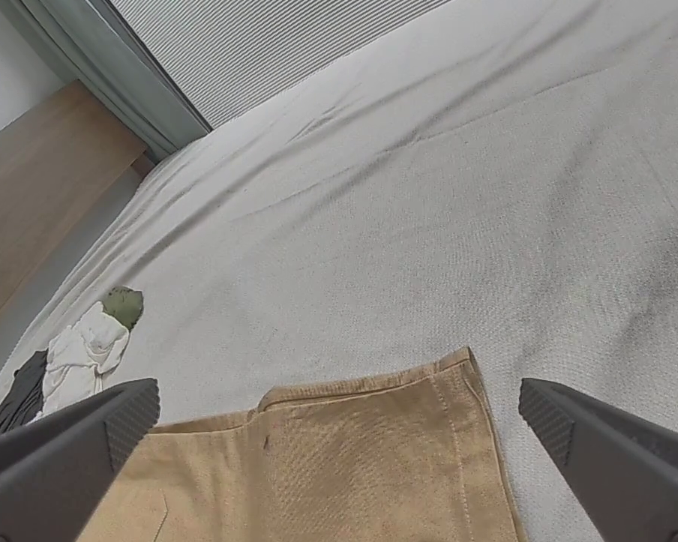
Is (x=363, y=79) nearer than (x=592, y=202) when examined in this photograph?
No

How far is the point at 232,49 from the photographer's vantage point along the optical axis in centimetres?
114.4

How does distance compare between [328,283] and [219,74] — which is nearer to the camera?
[328,283]

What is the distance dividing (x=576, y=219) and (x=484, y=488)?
18.3cm

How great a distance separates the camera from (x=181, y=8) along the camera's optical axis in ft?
3.496

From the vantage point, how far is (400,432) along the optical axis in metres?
0.219

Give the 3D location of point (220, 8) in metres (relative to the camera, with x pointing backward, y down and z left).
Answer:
(-1.048, -0.837, 0.393)

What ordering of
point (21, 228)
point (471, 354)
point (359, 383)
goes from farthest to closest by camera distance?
point (21, 228) → point (359, 383) → point (471, 354)

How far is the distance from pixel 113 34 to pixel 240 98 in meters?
0.511

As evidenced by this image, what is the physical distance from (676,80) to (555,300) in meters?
0.242

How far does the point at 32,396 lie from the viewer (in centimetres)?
54.0

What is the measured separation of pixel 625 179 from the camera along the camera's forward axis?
23.6cm

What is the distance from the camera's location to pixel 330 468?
22.5 centimetres

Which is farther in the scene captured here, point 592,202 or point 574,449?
point 592,202

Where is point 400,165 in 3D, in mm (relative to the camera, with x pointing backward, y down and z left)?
(-421, -117, -69)

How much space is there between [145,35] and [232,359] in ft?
4.436

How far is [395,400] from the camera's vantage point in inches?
9.28

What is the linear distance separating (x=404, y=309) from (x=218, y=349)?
0.686 ft

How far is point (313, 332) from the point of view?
333mm

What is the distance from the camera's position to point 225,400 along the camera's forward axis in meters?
0.342

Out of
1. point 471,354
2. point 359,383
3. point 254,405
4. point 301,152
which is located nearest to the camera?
point 471,354

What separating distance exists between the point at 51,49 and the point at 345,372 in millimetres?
1561

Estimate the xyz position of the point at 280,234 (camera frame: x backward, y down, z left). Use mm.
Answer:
(-478, -44, 73)
